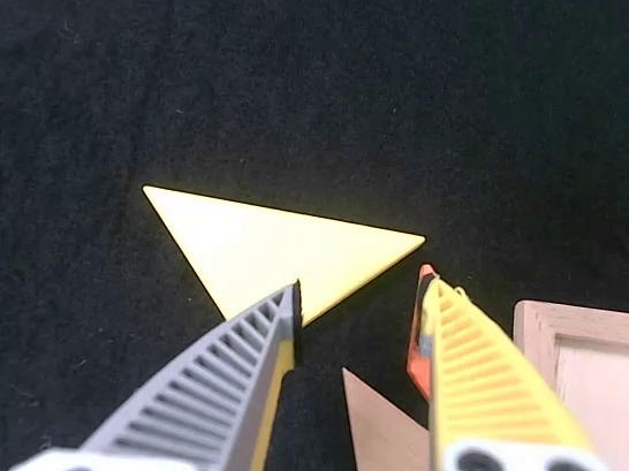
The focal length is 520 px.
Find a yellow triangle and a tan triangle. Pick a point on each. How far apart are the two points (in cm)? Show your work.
Yellow triangle: pixel (273, 245), depth ≈ 17.9 cm
Tan triangle: pixel (386, 445), depth ≈ 16.2 cm
Difference in the image plane ≈ 7.0 cm
Depth difference = 17.9 - 16.2 = 1.7 cm
Total distance = √(difference in the image plane² + depth difference²) = √(7.0² + 1.7²) = 7.2 cm
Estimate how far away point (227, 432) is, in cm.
8.4
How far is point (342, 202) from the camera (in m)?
0.188
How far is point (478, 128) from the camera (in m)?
0.199
